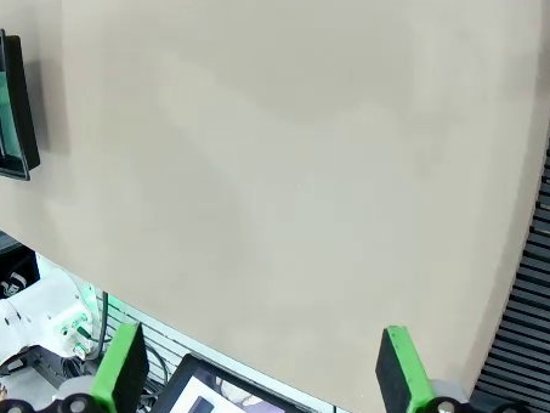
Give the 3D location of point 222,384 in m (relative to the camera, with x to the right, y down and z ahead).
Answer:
(-0.082, 0.286, 0.655)

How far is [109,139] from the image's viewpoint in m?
0.446

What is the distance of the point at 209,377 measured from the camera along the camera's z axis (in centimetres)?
66.7

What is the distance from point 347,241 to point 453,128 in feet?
0.390

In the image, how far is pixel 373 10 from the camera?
26.7cm

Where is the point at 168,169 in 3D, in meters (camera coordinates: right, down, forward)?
(-0.103, -0.036, 0.410)

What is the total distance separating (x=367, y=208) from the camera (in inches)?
12.38

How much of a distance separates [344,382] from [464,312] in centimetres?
13.6

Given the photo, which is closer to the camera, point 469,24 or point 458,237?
point 469,24

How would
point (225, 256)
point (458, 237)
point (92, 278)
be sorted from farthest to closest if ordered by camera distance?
point (92, 278) → point (225, 256) → point (458, 237)

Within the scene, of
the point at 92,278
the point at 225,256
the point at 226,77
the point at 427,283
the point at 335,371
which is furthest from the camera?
the point at 92,278

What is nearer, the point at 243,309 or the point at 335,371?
the point at 335,371

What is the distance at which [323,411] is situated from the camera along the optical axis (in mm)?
580

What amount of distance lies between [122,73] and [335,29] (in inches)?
9.18

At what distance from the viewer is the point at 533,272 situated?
23.8 cm

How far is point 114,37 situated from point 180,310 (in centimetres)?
30.1

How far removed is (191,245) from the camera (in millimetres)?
423

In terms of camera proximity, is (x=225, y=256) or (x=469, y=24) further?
(x=225, y=256)

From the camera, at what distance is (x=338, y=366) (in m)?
0.370

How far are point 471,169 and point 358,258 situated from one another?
11.1cm

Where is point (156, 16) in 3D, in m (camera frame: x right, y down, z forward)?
(-0.108, -0.176, 0.365)

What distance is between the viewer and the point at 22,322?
742mm

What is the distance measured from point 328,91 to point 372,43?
0.158ft
